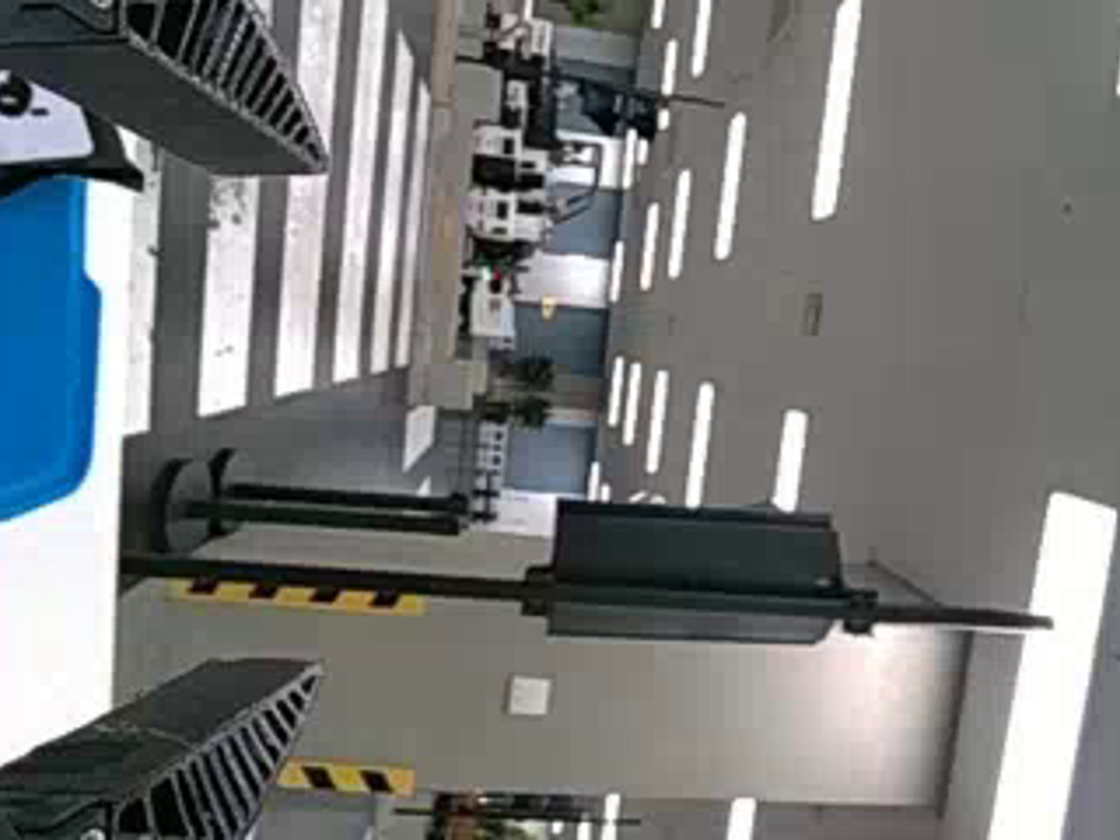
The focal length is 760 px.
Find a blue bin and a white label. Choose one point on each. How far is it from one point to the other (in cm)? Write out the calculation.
Blue bin: pixel (36, 292), depth ≈ 40.3 cm
White label: pixel (26, 127), depth ≈ 38.1 cm
Offset in the image plane ≈ 8.1 cm
Depth offset = 40.3 - 38.1 = 2.2 cm
Distance = √(offset in the image plane² + depth offset²) = √(8.1² + 2.2²) = 8.4 cm
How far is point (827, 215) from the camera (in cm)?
423.8
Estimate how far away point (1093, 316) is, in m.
2.201
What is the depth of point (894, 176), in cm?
351.0
